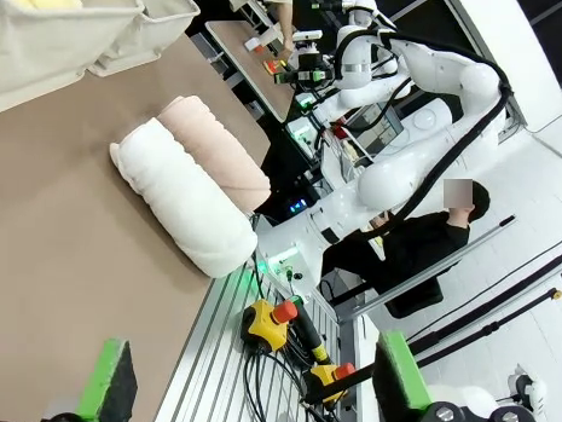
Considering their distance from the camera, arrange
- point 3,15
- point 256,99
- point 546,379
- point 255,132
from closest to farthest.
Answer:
1. point 3,15
2. point 255,132
3. point 256,99
4. point 546,379

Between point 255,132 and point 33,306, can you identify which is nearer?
point 33,306

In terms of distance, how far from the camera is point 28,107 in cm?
41.5

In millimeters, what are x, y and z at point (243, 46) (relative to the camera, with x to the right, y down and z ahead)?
(-189, -874, 2213)

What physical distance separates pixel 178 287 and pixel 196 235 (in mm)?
64

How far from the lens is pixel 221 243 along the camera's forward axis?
1.673ft

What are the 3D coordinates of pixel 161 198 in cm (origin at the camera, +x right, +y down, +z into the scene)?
(-13.7, -1.4, 49.2)

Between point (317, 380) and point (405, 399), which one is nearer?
point (405, 399)

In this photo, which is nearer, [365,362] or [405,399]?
[405,399]

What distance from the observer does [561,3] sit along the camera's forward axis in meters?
3.82

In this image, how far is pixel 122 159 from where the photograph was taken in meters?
0.48

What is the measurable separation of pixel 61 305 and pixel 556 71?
536.1 cm

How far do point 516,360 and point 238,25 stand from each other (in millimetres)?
2724

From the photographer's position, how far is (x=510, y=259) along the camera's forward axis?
3.19 meters

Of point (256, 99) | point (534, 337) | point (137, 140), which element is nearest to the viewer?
point (137, 140)

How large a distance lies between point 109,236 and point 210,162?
0.27 metres

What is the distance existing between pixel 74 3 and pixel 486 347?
312.8 cm

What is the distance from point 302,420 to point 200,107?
62.6cm

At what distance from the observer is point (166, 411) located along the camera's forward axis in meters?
0.54

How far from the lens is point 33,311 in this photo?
0.987ft

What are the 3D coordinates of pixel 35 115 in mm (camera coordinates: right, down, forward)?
(-267, -107, 420)

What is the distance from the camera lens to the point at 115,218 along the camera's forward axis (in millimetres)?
454

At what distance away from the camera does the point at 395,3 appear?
4.28 m
